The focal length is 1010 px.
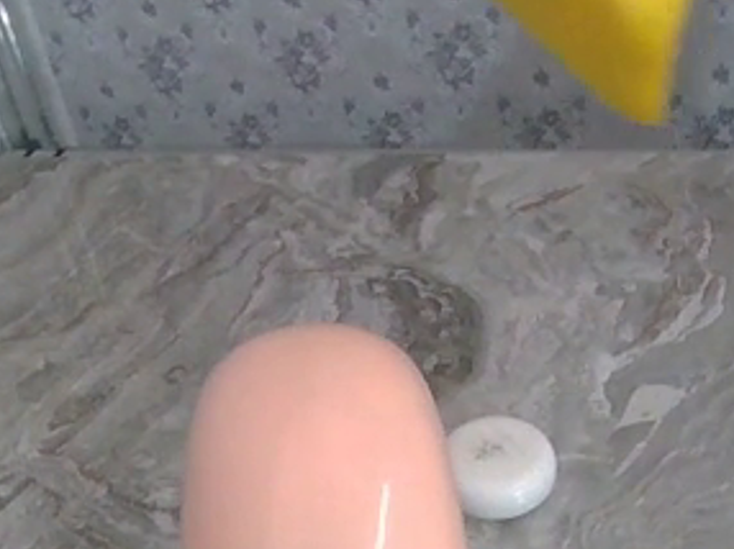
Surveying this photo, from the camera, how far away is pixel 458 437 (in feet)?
1.39

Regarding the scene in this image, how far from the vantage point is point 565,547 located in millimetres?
393

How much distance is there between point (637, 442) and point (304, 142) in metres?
0.44

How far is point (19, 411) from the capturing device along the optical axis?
51.1 centimetres

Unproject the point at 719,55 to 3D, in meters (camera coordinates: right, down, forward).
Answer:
(0.226, -0.140, 0.671)

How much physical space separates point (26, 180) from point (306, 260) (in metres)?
0.26

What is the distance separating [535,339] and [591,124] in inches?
10.77

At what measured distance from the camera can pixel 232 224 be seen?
63.7 cm

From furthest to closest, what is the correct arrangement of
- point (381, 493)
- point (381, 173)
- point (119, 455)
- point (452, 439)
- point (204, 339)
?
point (381, 173)
point (204, 339)
point (119, 455)
point (452, 439)
point (381, 493)

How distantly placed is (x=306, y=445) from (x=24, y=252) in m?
0.62

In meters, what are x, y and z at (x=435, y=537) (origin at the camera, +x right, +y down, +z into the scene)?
(0.004, 0.017, 0.066)

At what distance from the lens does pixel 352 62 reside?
0.75 m

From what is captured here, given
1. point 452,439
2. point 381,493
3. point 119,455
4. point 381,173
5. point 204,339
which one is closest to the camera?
point 381,493

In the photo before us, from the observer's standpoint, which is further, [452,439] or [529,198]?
[529,198]

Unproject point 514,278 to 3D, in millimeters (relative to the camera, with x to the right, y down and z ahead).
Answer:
(78, 3, 546)

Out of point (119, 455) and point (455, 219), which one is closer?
point (119, 455)

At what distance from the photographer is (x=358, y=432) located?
0.223 ft

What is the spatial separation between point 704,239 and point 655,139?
0.18 m

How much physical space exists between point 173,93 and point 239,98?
0.190 ft

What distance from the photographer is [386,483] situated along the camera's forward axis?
66 millimetres

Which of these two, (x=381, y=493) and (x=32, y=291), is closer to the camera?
(x=381, y=493)

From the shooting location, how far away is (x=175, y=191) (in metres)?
0.69

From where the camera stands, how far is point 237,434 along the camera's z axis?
0.07 m
